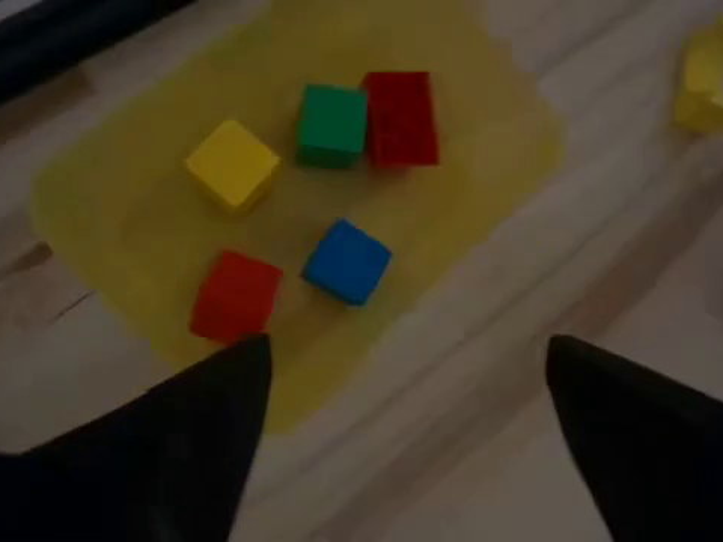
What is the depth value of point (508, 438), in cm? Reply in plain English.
Point (508, 438) sits 26.1 centimeters from the camera.
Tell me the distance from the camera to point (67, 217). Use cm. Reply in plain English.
The camera's distance to point (67, 217) comes out to 22.3 centimeters.
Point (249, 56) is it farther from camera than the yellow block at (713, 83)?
no
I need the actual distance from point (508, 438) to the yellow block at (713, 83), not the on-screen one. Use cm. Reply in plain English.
Point (508, 438) and the yellow block at (713, 83) sit about 25.2 centimeters from each other.
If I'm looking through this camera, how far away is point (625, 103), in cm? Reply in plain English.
The estimated depth of point (625, 103) from the camera is 29.7 centimeters.
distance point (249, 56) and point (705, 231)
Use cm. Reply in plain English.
The vector from point (249, 56) to point (705, 231) has a length of 29.2 centimeters.
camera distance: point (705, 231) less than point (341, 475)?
no
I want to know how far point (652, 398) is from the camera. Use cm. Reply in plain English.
In camera coordinates, point (652, 398) has a depth of 7.4 centimeters.
